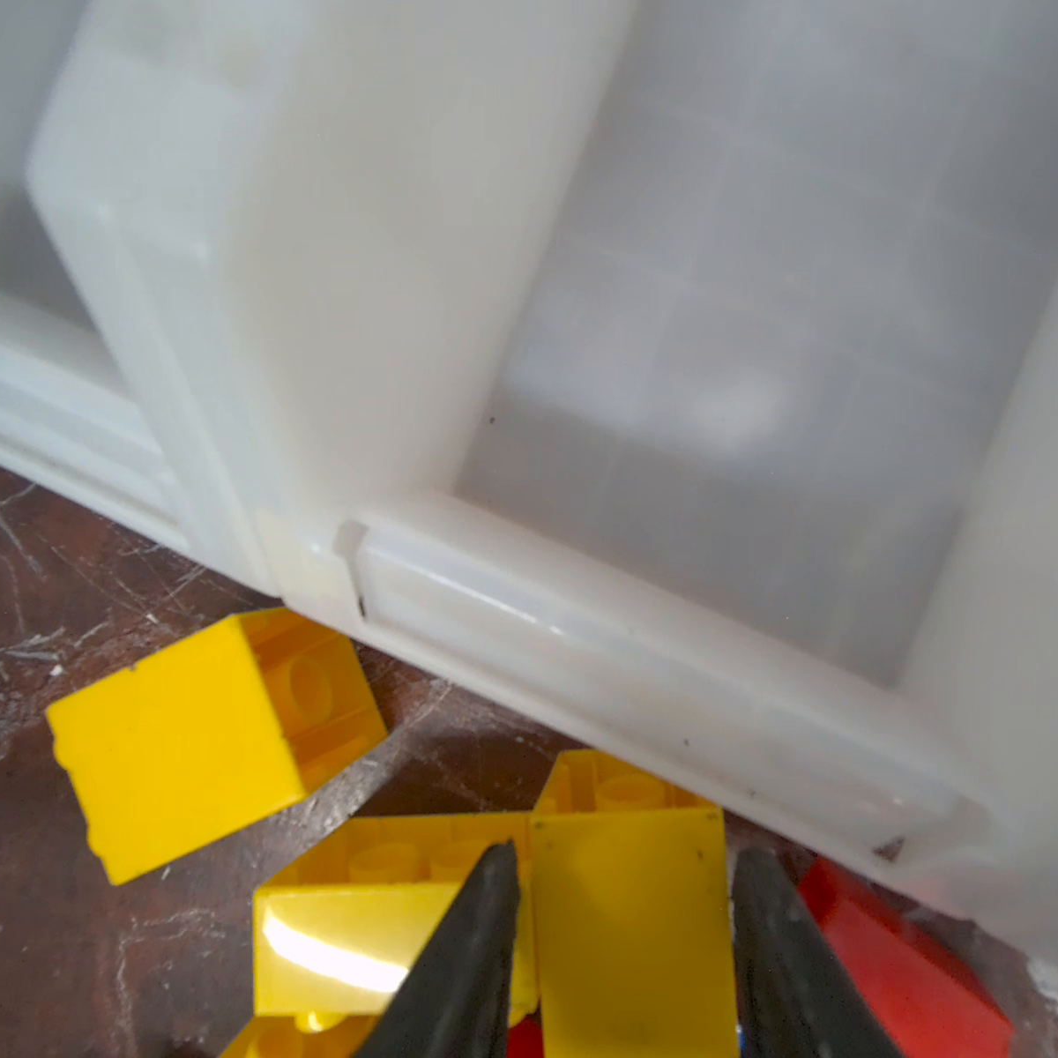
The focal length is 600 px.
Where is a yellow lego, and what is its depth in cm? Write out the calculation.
Location: (232, 721)
Edge pixels: (174, 644), (256, 820)
Size in the image = √((256 - 174)² + (820 - 644)²) = 194 px
True size ≈ 3.1 cm
Distance from the camera = focal length · true size / size in the image = 600 · 3.1 / 194 = 9.6 cm
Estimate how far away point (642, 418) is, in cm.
12.6
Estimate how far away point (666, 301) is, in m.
0.126
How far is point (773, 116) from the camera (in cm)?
12.5
